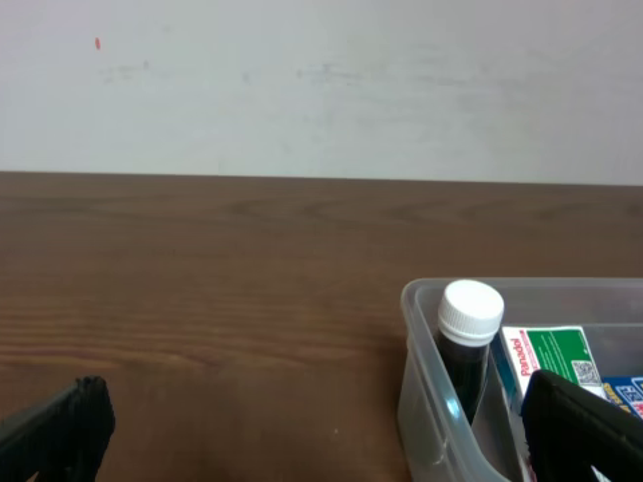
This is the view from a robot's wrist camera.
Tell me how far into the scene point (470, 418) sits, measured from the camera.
roughly 23.2 centimeters

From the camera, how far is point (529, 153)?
roughly 62.3 centimeters

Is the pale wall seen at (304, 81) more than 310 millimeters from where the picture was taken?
yes

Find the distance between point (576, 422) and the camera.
roughly 7.7 centimeters

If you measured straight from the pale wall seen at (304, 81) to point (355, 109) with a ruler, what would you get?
roughly 7.6 centimeters

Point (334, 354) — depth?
roughly 33.7 centimeters

